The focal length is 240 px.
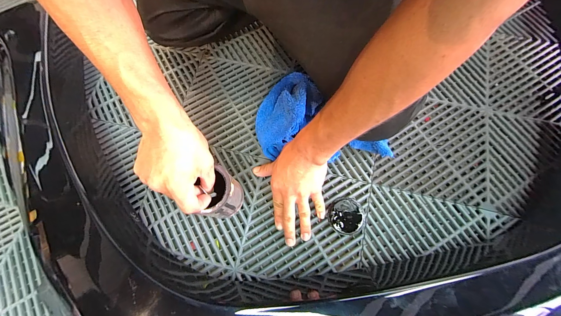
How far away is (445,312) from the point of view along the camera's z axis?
0.279 metres

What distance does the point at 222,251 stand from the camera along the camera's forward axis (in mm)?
406

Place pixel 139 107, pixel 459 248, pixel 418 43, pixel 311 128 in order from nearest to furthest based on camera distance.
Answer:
1. pixel 418 43
2. pixel 139 107
3. pixel 311 128
4. pixel 459 248

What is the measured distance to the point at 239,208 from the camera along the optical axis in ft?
1.385

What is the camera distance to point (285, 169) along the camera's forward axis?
1.199 ft

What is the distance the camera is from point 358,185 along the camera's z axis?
17.01 inches

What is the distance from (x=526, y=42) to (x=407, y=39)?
594 mm

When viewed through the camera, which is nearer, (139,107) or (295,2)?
(139,107)

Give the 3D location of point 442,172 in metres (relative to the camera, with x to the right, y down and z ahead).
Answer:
(0.300, 0.027, 0.437)

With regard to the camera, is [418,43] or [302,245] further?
[302,245]

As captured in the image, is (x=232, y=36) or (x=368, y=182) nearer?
(x=368, y=182)

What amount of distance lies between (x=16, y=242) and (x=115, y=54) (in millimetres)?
429

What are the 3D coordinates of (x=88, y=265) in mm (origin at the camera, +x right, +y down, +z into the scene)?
(-348, 196, 427)

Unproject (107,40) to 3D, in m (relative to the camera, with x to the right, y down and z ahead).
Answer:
(-0.176, -0.120, 0.241)

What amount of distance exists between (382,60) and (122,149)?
48.7cm

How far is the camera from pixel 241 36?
0.534m

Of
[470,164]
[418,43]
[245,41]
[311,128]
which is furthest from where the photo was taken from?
[245,41]

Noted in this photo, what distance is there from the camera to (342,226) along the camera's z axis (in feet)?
1.323

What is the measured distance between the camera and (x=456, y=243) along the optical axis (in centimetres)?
39.6

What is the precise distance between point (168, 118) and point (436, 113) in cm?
49.2

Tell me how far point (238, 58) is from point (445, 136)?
45.5 cm

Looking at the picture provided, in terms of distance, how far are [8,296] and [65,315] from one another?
13.9 centimetres

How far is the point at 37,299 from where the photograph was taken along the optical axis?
391 mm
